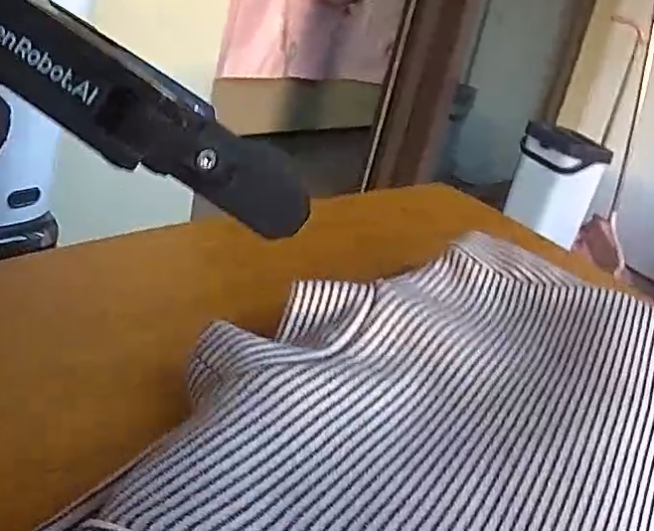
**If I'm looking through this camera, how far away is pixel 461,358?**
~29.7 centimetres.

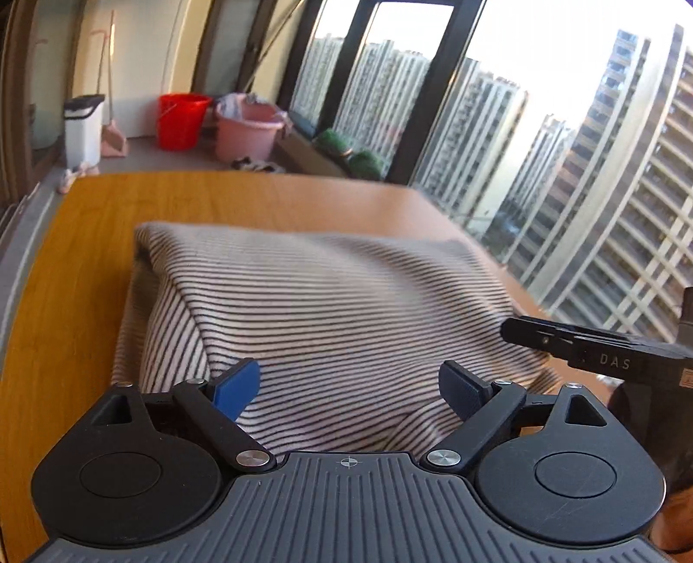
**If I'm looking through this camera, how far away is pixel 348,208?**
~40.2 centimetres.

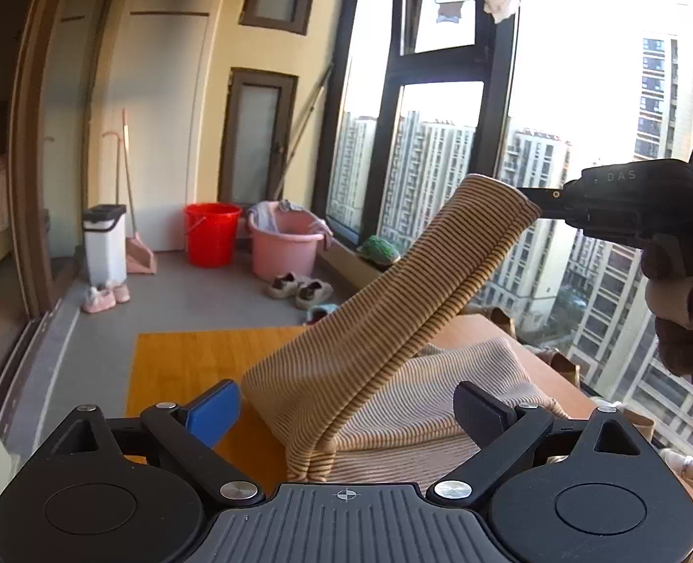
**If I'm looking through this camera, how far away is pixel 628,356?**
~81.8 centimetres.

